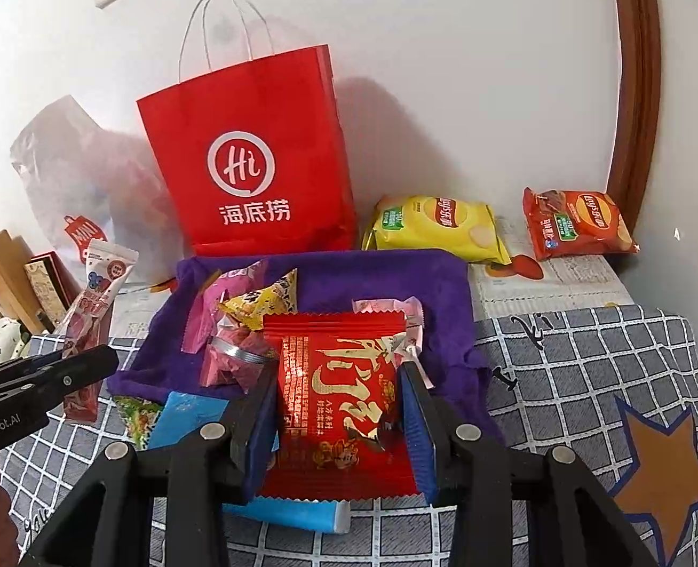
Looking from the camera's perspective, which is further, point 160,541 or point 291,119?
point 291,119

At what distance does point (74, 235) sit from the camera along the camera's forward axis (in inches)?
14.71

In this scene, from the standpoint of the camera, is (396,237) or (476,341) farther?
(396,237)

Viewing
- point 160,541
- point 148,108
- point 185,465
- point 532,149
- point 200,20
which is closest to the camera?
point 185,465

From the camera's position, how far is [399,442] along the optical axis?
0.096 meters

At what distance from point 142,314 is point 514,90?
2.046 feet

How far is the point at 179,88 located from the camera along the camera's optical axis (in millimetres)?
282

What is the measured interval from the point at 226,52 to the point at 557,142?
0.511 meters

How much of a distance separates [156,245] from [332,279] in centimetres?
26.3

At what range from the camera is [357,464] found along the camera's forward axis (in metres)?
0.092

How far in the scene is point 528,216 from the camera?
42.8 cm

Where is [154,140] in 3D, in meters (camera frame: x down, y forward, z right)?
(-0.176, 0.323, -0.236)

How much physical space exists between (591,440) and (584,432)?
10mm

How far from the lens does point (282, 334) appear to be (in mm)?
115

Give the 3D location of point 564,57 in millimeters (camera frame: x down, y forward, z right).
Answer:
(-332, 317, 319)

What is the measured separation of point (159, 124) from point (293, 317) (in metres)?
0.344

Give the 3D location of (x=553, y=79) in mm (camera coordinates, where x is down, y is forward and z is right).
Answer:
(-300, 345, 303)

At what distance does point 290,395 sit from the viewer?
10.1 cm

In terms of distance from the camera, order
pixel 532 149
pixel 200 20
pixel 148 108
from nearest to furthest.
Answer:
pixel 148 108, pixel 200 20, pixel 532 149

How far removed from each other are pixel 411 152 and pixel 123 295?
0.506 metres

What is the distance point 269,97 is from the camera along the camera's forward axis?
0.957 ft

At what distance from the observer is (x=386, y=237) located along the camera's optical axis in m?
0.403

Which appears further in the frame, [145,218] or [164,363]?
[145,218]
